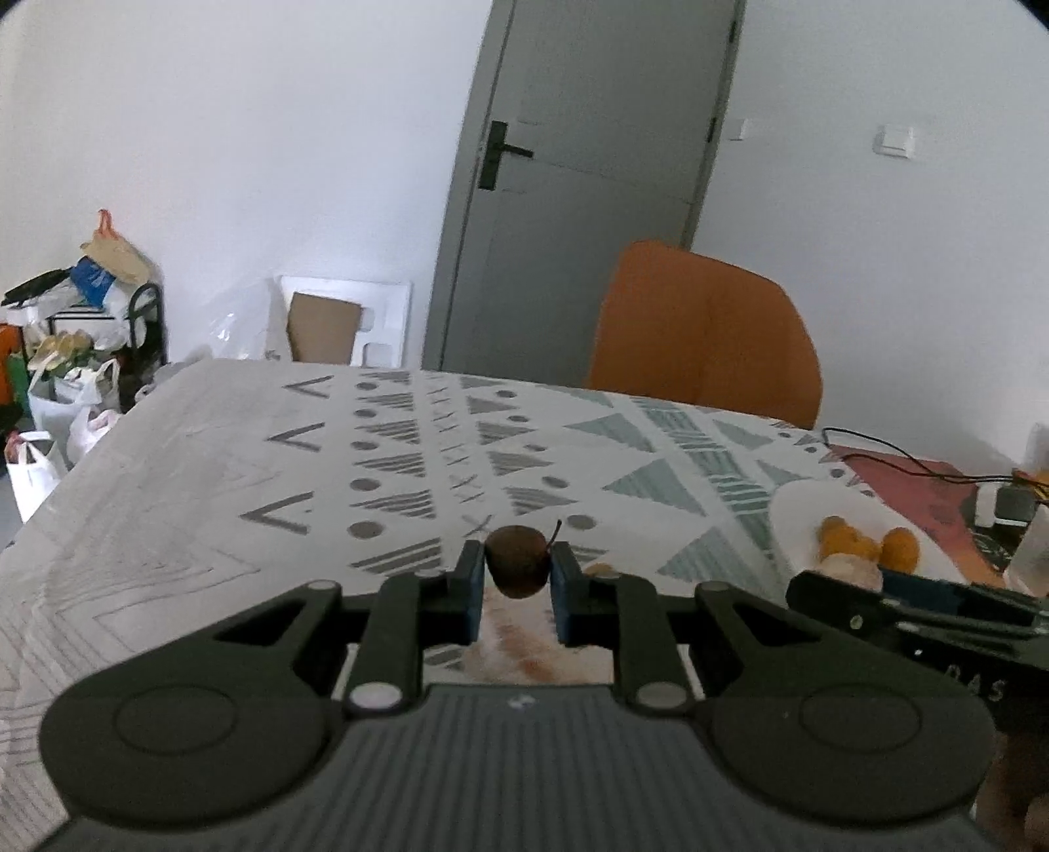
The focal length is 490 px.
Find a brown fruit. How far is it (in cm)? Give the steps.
Location: (515, 551)
Endpoints: (512, 526), (524, 597)
Span in pixels = sqrt((524 - 512)**2 + (597 - 526)**2) = 72 px
Physical span ~ 2.1 cm
Distance from the camera = focal length * physical span / span in pixels = 490 * 2.1 / 72 = 14.3 cm
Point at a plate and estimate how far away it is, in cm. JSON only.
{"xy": [799, 507], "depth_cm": 31.4}
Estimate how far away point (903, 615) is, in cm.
10.3
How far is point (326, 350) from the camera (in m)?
1.504
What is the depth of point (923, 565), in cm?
28.1
